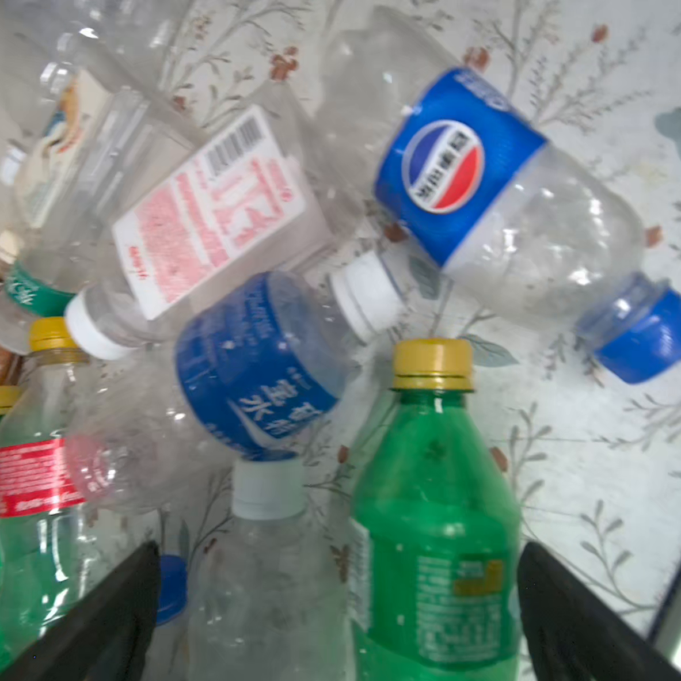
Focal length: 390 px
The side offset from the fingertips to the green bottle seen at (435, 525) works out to 3.2cm right.
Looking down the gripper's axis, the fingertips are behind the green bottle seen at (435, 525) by 2.3cm.
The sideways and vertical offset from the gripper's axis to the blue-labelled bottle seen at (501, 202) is 5.5cm right and 7.0cm up.
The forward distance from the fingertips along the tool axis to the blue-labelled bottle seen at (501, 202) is 6.9cm.
